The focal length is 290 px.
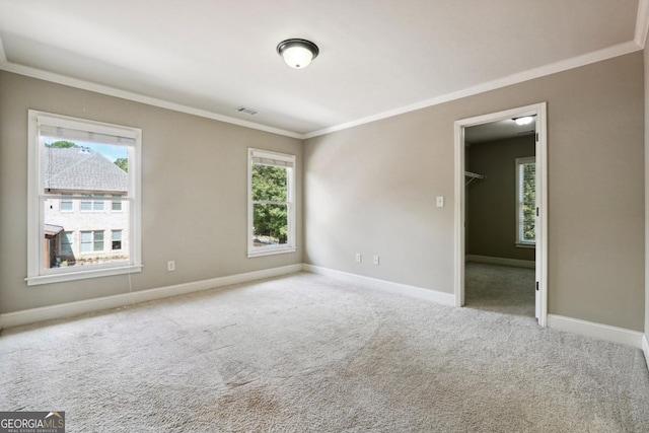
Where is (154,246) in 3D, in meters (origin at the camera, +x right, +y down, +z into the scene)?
(-2.14, 0.38, 3.70)

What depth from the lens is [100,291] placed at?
10.9 feet

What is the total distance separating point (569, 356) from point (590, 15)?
2512 mm

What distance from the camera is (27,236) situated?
2887 mm

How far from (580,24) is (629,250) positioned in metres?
1.85

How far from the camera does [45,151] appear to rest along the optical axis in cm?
300

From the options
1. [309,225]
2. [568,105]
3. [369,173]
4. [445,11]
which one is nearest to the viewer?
[445,11]

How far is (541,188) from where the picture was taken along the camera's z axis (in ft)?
9.34

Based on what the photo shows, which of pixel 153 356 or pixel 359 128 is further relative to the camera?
pixel 359 128

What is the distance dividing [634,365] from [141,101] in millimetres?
5317

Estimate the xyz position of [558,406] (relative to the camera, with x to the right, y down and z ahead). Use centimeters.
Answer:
(135, 109, 169)

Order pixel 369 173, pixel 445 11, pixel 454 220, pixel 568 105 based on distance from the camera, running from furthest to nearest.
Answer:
pixel 369 173, pixel 454 220, pixel 568 105, pixel 445 11

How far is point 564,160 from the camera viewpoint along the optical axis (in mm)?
2746

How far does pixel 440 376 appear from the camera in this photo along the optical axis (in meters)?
1.98

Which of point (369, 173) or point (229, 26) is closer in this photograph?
point (229, 26)

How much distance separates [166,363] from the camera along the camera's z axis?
7.06 ft

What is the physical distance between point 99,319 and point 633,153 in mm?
5135

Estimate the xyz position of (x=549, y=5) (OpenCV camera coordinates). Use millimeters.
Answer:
(1525, -1432, 1989)

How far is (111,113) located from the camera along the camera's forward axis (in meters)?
3.36

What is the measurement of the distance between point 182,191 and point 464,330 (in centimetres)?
372

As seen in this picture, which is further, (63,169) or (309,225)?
(309,225)

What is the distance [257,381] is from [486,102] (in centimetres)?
350

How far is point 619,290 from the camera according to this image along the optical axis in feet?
8.20
